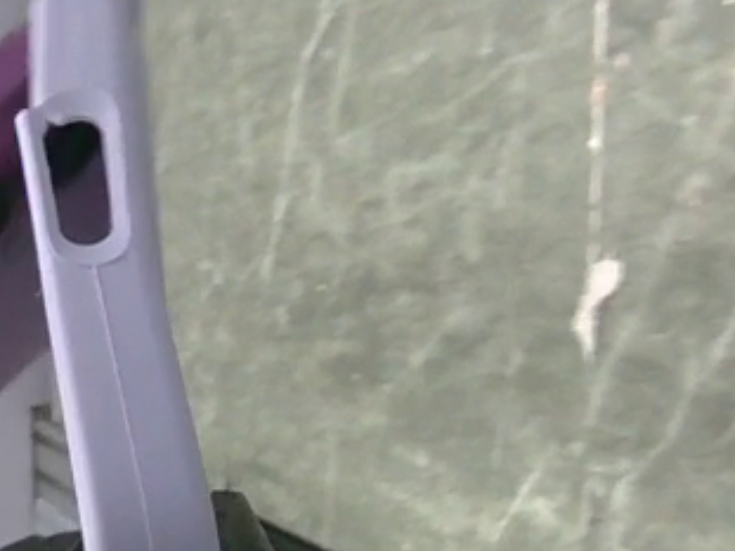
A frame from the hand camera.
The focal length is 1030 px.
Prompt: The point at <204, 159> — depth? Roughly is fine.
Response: 54cm

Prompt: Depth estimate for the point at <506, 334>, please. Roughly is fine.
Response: 37cm

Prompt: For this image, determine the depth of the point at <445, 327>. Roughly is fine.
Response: 39cm

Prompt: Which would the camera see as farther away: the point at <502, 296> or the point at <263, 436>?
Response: The point at <263, 436>

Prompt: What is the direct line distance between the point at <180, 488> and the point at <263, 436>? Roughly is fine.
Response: 41cm

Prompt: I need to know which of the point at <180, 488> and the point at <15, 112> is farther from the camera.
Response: The point at <15, 112>

